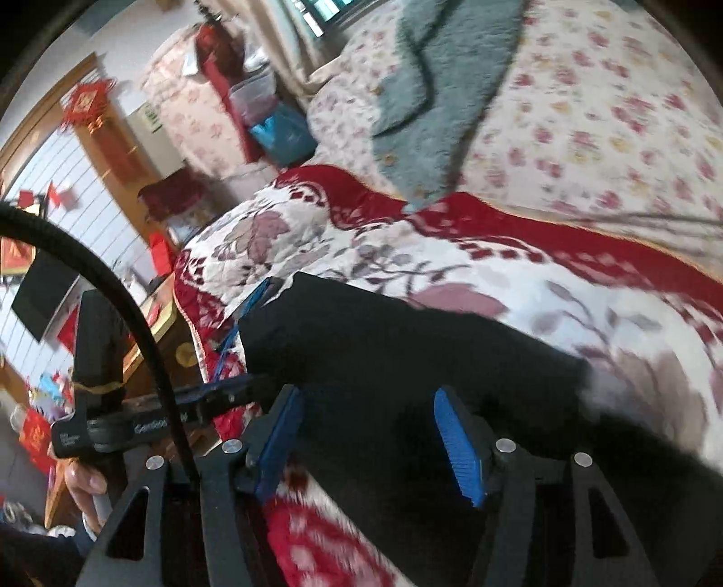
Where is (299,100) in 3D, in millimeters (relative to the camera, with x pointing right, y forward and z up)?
(-295, 962, 1017)

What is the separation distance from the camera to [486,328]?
17.3cm

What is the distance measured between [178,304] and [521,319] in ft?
2.03

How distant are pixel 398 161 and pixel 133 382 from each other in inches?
36.40

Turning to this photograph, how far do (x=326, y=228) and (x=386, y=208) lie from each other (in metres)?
0.14

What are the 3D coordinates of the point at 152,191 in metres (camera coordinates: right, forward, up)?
(-1.137, 1.066, 0.702)

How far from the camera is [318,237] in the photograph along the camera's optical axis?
587 millimetres

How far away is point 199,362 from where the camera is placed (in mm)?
450

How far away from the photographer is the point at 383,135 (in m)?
0.51

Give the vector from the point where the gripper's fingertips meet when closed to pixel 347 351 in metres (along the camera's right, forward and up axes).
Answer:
(-0.014, 0.086, 0.014)

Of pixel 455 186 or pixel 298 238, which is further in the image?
pixel 298 238

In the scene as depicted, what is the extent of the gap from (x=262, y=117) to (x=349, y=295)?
97.9 centimetres

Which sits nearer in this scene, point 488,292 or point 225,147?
point 488,292

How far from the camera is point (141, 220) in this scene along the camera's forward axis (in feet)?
4.20

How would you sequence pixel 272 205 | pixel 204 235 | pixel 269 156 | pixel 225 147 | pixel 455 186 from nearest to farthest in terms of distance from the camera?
pixel 455 186 → pixel 272 205 → pixel 204 235 → pixel 269 156 → pixel 225 147

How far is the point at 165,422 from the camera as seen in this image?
118 mm

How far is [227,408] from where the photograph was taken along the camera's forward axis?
16.9 centimetres

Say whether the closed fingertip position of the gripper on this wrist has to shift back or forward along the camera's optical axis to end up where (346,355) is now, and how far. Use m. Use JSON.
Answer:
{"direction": "forward", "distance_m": 0.084}

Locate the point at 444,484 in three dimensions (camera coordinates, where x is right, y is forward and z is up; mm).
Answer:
(44, 128, -88)

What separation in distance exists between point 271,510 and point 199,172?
175.5 cm

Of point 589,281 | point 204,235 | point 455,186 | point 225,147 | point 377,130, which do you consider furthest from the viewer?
point 225,147

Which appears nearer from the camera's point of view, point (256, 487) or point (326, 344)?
point (256, 487)

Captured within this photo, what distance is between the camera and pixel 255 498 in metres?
0.06

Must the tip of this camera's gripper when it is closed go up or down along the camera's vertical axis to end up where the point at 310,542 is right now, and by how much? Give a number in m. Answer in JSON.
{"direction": "down", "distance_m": 0.115}

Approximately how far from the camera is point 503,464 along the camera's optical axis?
6.8 cm

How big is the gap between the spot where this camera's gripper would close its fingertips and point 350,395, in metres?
0.06

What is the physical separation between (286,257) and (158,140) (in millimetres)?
1753
